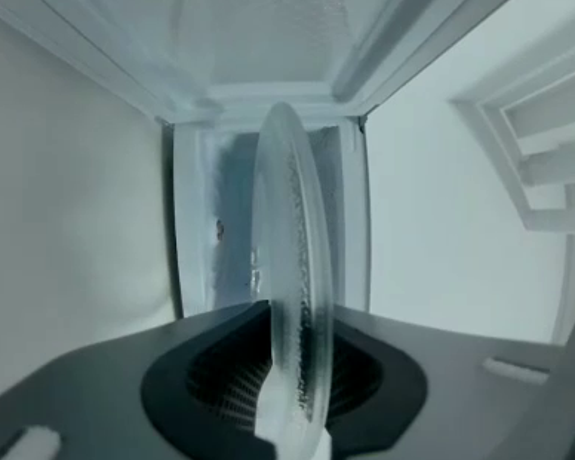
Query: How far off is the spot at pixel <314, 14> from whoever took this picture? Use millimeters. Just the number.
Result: 91
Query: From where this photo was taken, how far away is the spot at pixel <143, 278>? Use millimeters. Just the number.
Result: 213
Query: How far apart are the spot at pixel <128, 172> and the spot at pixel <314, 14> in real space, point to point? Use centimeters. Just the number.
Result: 20.5
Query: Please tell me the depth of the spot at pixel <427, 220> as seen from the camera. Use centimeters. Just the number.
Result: 66.8
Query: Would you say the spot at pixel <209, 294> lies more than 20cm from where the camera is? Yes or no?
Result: yes
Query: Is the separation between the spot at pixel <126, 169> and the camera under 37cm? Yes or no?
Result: yes
